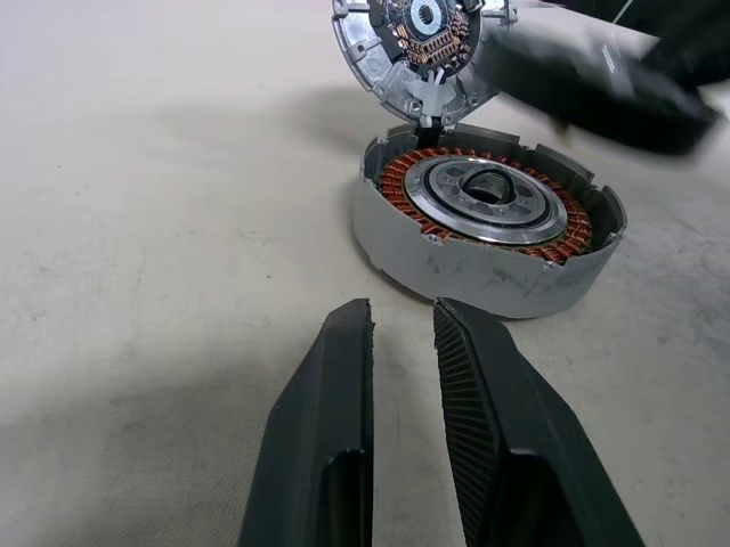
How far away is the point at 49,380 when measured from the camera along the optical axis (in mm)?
108

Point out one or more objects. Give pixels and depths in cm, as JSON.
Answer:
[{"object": "motor housing", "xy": [491, 229], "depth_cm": 14.1}]

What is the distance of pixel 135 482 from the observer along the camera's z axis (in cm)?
9.3

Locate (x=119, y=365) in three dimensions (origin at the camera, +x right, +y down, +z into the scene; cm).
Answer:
(-6.2, 2.2, 11.3)

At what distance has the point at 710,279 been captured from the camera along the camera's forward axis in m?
0.17

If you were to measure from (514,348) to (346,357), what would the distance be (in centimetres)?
2.8

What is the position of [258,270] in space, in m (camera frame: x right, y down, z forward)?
(-0.034, -0.003, 0.146)

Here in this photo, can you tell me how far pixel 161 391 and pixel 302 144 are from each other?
14.6 cm

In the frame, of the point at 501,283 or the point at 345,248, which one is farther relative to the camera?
the point at 345,248

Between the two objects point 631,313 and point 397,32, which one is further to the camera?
point 397,32

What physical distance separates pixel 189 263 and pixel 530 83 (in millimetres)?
115

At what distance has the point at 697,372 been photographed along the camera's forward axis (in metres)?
0.14

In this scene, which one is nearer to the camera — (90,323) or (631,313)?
(90,323)

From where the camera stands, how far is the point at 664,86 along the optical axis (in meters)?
0.13

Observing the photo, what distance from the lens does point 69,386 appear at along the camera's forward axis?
108 mm

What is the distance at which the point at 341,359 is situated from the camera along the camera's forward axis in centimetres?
7.3

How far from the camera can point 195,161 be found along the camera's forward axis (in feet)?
0.64

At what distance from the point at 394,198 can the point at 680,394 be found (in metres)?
0.10
